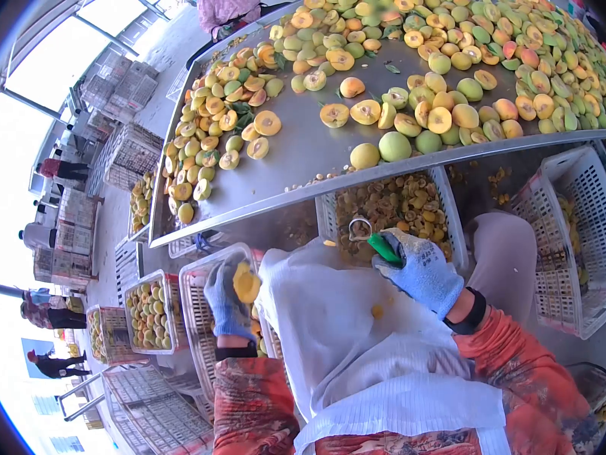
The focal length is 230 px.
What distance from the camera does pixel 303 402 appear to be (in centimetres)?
34.8

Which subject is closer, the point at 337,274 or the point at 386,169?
the point at 386,169

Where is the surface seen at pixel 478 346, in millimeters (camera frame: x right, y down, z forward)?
(222, 151, 204)

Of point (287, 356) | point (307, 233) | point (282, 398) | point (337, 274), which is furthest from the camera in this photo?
point (307, 233)

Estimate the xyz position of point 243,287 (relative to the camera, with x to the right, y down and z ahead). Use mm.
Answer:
(-103, 101, 380)

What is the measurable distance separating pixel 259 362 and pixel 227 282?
13.6cm

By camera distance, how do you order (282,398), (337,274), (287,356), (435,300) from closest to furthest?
(435,300), (282,398), (287,356), (337,274)

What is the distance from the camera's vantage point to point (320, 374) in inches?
14.71

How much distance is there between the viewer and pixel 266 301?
18.65 inches

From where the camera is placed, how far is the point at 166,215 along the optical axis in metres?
0.74

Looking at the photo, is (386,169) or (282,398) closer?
(282,398)

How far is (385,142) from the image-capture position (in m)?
0.42

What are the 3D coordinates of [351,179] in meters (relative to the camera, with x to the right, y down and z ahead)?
(0.088, -0.086, 0.410)

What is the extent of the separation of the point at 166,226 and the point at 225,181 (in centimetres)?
31.1

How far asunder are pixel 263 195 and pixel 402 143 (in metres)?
0.34

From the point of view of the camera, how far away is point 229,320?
0.32m

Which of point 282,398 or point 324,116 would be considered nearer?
point 282,398

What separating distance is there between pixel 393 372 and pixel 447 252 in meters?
0.41

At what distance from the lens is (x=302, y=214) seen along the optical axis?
3.161 ft

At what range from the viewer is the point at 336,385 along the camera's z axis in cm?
32.7

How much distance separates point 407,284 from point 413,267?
0.92 inches

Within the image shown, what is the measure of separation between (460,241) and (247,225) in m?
0.87

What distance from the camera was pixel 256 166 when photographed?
0.60 metres
